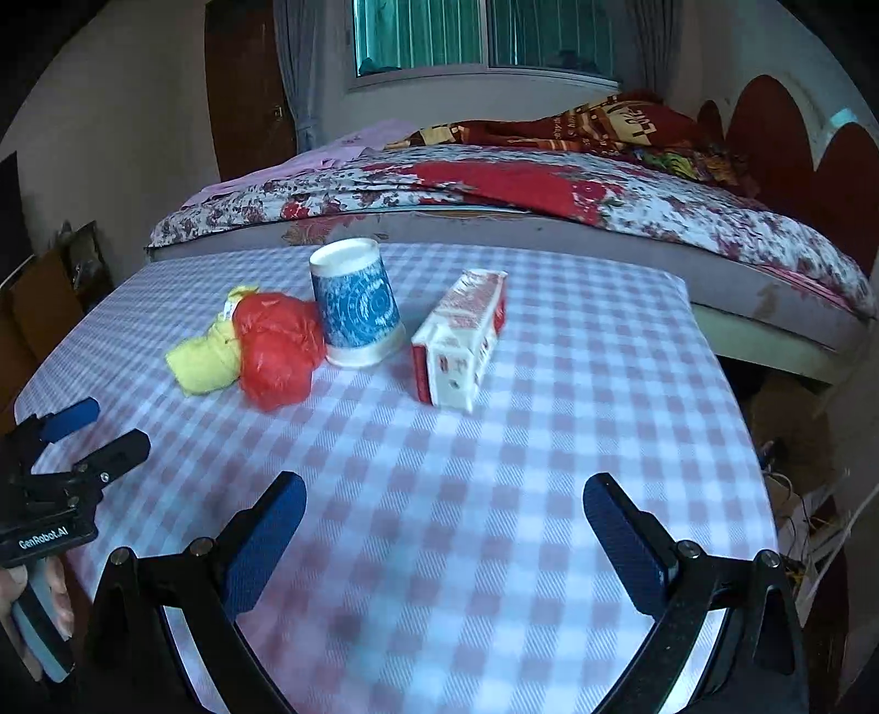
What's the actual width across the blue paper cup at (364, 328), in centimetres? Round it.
Around 6 cm.
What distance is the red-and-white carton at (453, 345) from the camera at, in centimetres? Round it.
Around 19 cm.
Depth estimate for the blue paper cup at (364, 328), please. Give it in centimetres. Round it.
Around 24 cm.
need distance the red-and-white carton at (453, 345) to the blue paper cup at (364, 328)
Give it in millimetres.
Around 86 mm.
